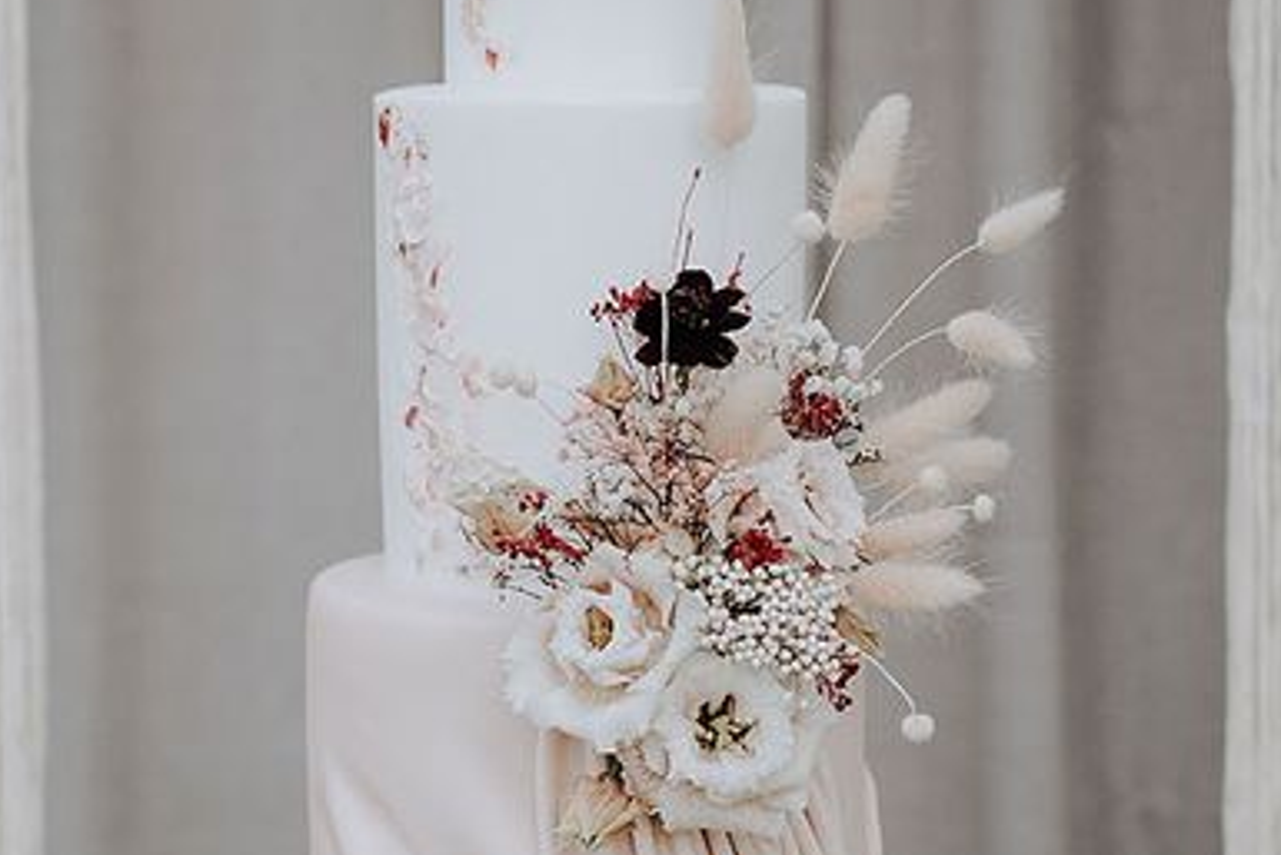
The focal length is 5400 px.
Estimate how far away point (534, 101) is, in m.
2.05
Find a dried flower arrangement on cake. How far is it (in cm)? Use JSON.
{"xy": [743, 517], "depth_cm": 201.1}
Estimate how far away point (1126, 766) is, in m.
2.63
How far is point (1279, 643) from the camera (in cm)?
256.5
